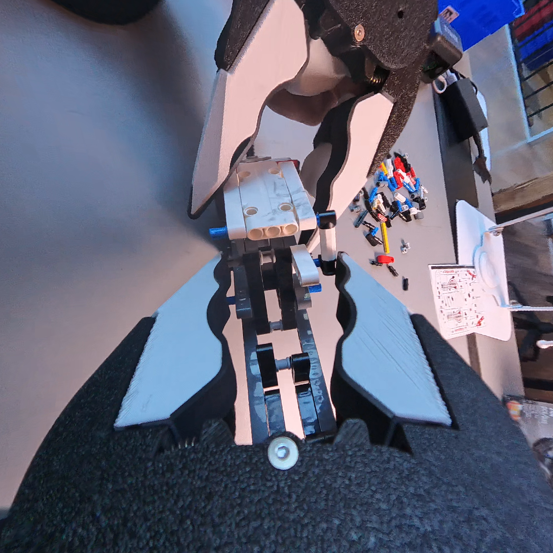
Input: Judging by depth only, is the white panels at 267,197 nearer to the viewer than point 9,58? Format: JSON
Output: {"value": true}
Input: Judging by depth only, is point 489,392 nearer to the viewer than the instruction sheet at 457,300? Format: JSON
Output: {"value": true}
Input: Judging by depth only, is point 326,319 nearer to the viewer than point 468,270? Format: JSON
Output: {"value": true}
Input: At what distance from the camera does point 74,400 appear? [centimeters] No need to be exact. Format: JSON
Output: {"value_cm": 7}
